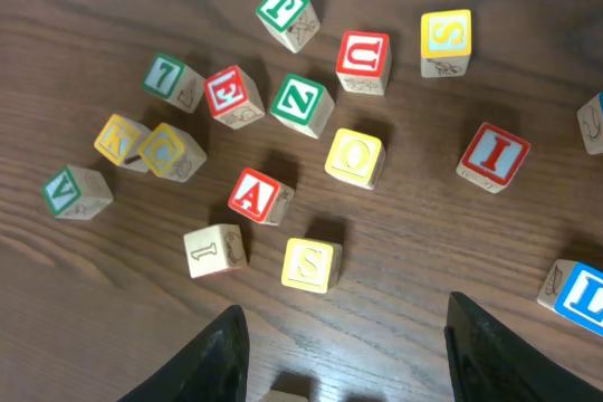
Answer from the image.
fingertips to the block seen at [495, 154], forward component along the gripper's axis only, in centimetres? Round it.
13
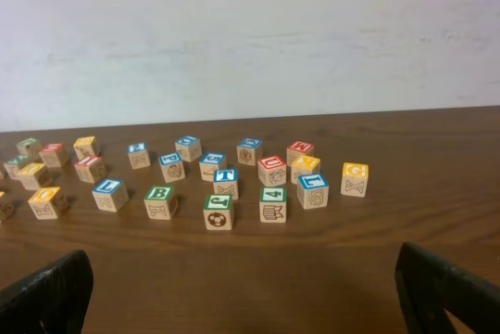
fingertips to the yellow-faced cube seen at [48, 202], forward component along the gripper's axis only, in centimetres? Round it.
25
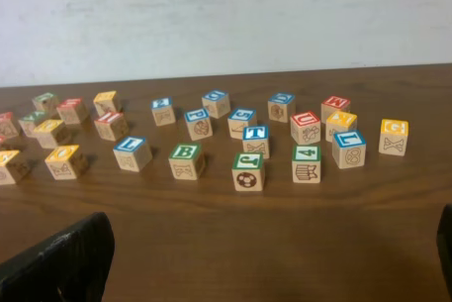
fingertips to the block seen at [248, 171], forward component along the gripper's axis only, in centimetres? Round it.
21
